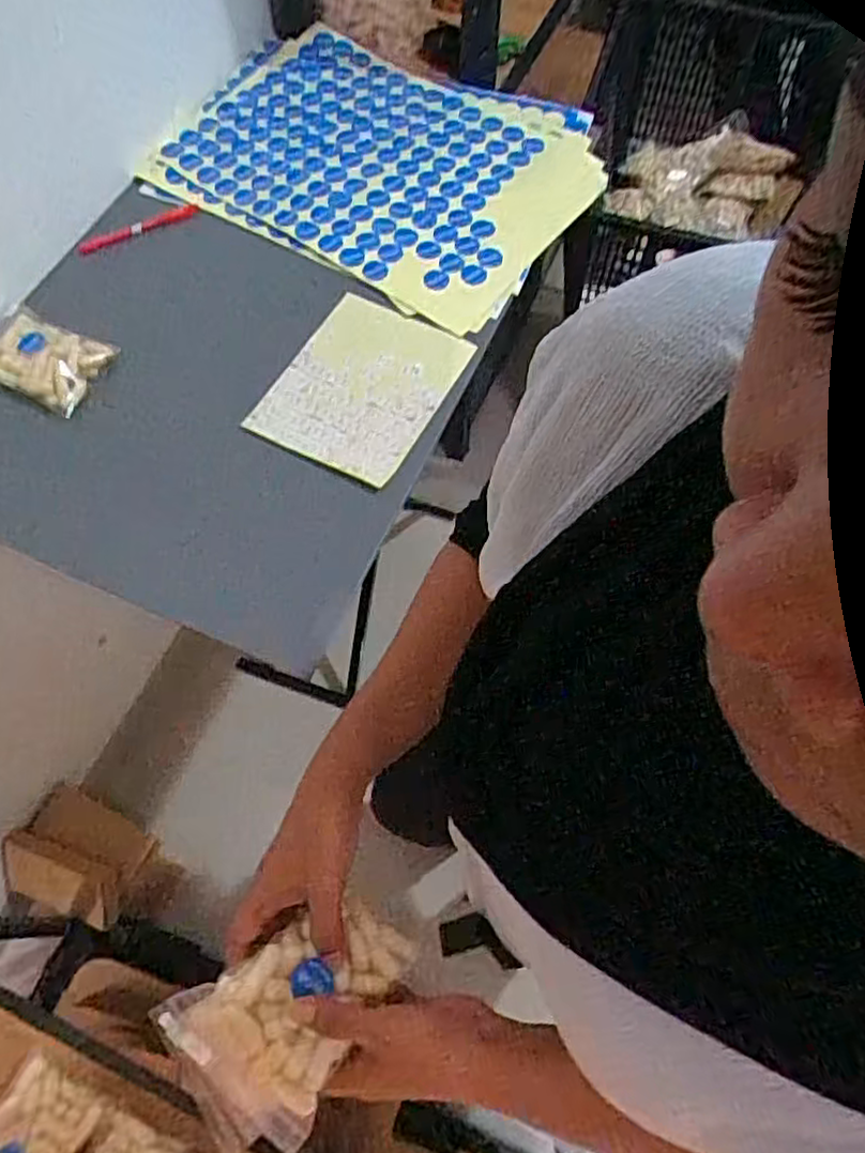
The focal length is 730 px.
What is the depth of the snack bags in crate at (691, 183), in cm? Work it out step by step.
Edges: (625, 163), (797, 198)
Physical size ≈ 31.9 cm
Size in the image = √((797 - 625)² + (198 - 163)²) = 176 px
Distance from the camera = focal length × physical size / size in the image = 730 × 31.9 / 176 = 132.3 cm
